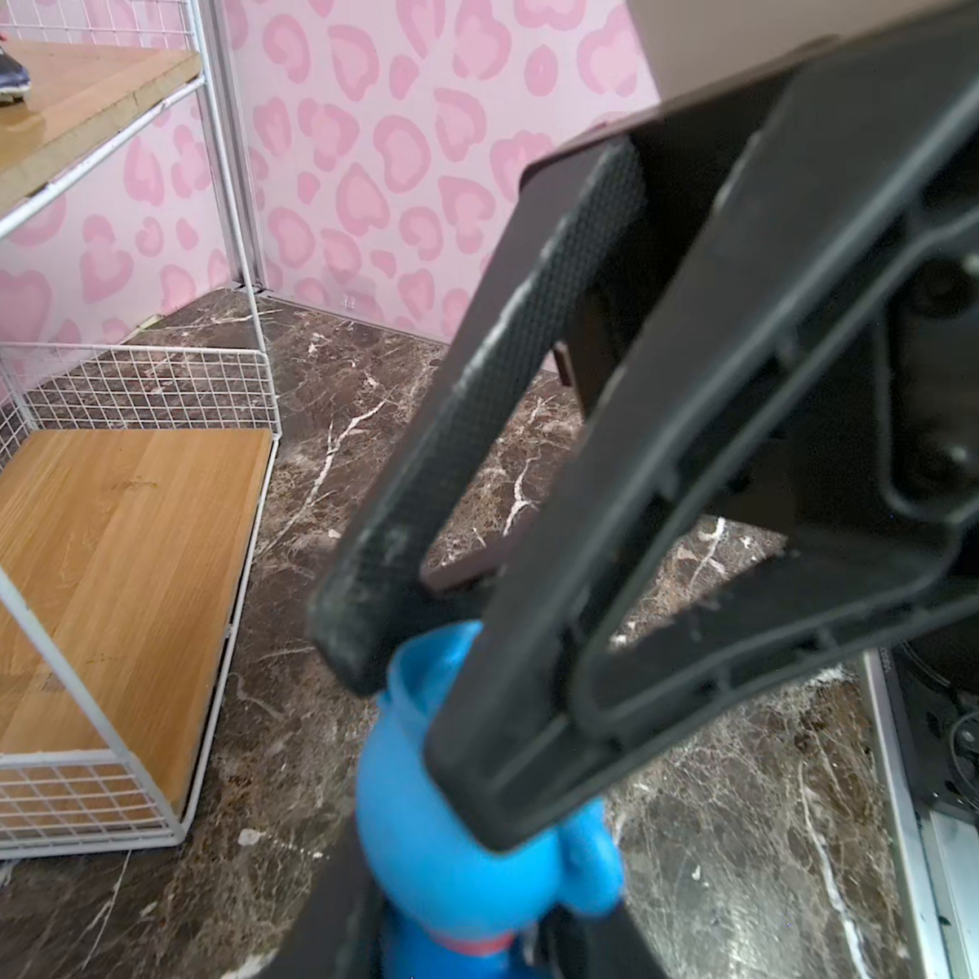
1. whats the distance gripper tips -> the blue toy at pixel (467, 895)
4.2 cm
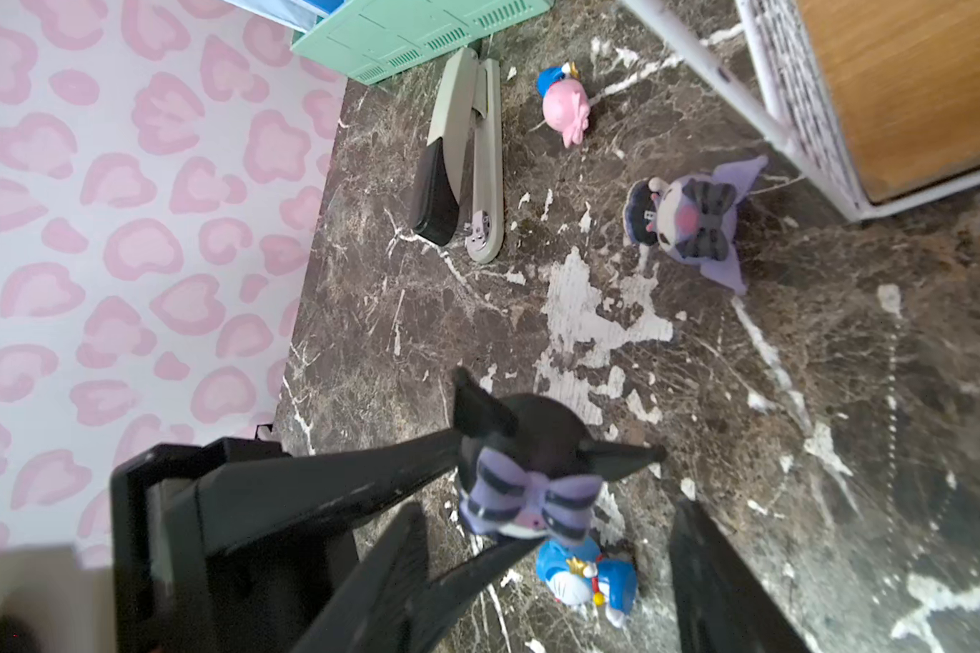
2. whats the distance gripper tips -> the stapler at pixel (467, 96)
31.0 cm
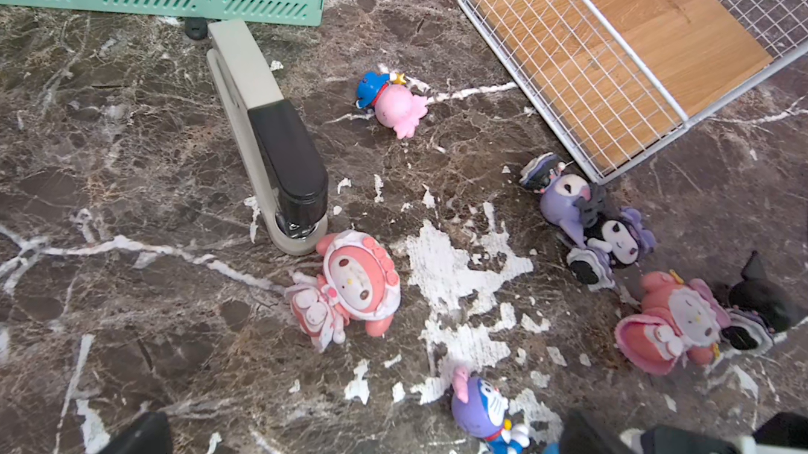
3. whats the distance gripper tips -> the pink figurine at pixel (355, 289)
12.1 cm
